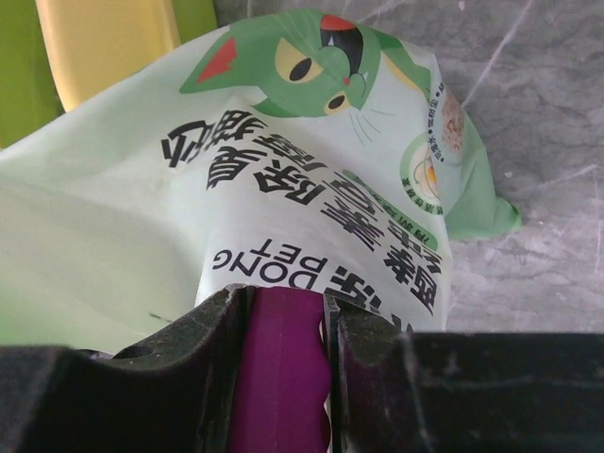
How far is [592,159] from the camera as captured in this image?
0.234 metres

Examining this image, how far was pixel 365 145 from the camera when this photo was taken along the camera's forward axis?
0.190m

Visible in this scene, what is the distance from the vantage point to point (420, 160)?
7.30 inches

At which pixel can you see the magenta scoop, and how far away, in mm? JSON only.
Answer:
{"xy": [279, 377], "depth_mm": 96}

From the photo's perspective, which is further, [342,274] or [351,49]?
[351,49]

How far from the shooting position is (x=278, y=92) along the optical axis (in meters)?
0.201

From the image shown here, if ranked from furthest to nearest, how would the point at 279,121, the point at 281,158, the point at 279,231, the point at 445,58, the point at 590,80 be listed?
the point at 445,58 → the point at 590,80 → the point at 279,121 → the point at 281,158 → the point at 279,231

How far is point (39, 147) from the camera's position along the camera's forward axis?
0.169m

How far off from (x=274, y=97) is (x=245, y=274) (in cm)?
10.5

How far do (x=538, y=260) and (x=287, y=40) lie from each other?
21.0 centimetres

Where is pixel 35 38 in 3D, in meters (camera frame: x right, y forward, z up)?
(-0.281, 0.431, 0.199)

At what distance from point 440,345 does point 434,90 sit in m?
0.182

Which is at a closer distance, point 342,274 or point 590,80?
point 342,274

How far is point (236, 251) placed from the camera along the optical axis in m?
0.138

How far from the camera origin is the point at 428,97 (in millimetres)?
187

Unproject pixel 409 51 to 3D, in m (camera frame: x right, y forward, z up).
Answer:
(0.050, 0.188, 0.081)

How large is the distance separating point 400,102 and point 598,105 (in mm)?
129

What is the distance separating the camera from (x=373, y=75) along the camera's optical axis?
0.186m
